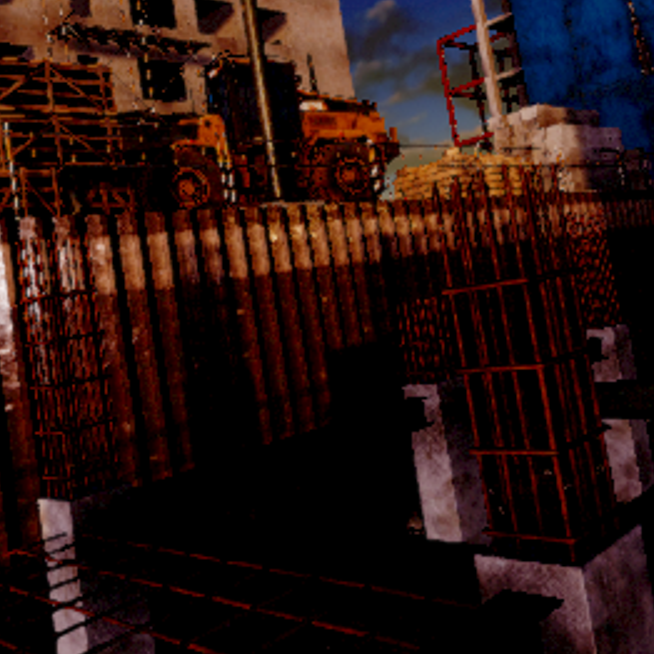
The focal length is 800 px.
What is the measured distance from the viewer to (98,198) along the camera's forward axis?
1376 cm

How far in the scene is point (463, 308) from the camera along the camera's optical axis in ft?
60.0

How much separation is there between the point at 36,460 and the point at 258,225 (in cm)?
534

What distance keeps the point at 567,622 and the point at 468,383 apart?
1160 millimetres

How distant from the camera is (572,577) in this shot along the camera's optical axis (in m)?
3.68

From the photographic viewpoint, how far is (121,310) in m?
12.7

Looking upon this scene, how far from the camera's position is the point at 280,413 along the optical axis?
14.7m

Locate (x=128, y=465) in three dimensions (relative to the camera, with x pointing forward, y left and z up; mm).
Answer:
(12689, 2889, -1982)

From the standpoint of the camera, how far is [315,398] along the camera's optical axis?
15.3 metres

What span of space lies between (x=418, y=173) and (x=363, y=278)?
620 centimetres

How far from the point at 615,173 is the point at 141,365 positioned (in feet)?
60.9

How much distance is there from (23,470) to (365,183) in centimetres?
1081

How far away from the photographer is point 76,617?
7508 mm

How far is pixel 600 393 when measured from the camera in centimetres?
924

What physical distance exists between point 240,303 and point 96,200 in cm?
298

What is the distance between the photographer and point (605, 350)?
1419cm

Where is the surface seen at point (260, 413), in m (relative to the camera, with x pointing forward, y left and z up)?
(14.35, 1.07, -1.41)

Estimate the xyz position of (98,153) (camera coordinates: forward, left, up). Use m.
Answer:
(13.56, 3.77, 2.97)
